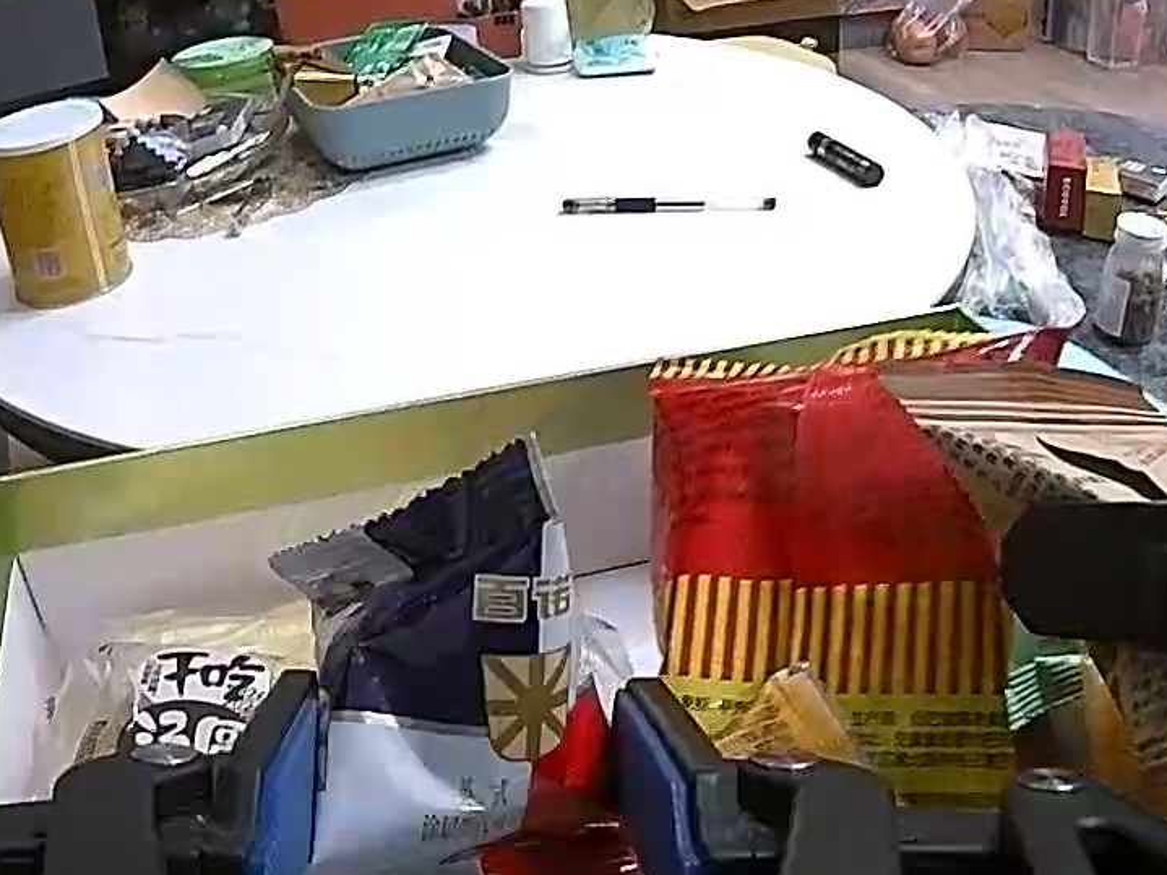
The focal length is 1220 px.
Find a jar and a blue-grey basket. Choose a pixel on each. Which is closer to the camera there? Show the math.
Jar: pixel (1133, 276), depth ~ 74.4 cm
Blue-grey basket: pixel (430, 122), depth ~ 88.8 cm
Comparison: 74.4 < 88.8
Answer: jar
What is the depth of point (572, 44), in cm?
108.8
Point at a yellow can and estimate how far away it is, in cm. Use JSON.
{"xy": [43, 158], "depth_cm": 70.8}
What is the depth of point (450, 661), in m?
0.135
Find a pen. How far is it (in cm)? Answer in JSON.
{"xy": [565, 202], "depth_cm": 81.6}
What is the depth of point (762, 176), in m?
0.837
